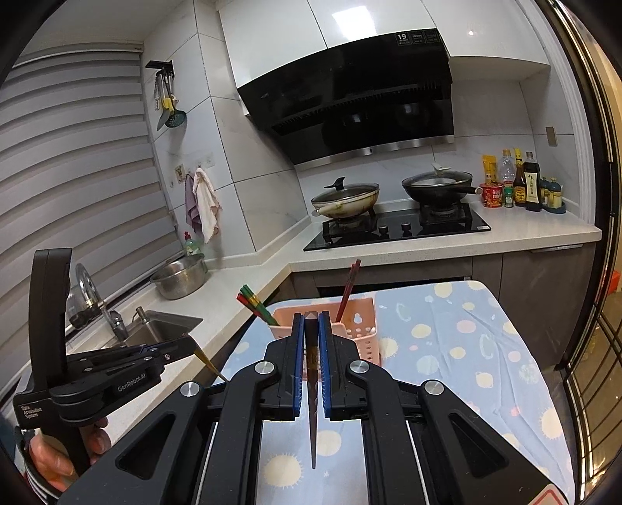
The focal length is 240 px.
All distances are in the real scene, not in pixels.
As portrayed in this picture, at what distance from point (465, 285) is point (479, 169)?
0.838 meters

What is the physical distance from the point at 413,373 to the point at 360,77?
99.4cm

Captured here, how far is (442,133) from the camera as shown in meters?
0.929

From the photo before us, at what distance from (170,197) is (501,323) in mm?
1401

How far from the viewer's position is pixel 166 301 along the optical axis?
0.894 metres

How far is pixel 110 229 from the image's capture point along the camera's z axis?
772mm

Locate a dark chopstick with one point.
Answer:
(312,400)

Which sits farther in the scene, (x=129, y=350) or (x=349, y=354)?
(x=129, y=350)

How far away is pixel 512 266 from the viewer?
2.041ft

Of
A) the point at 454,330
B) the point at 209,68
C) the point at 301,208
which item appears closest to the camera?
the point at 454,330

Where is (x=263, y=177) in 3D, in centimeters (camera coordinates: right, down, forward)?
(-23.2, -39.5, 107.5)

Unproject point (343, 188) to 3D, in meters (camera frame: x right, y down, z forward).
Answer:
(0.139, -0.322, 1.037)

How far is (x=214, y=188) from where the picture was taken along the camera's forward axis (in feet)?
3.041

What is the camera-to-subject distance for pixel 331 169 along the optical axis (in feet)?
4.277

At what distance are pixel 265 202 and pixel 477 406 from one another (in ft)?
3.501

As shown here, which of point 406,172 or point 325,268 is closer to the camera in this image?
point 325,268

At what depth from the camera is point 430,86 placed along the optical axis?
69.0 centimetres

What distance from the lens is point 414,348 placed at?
44.6cm
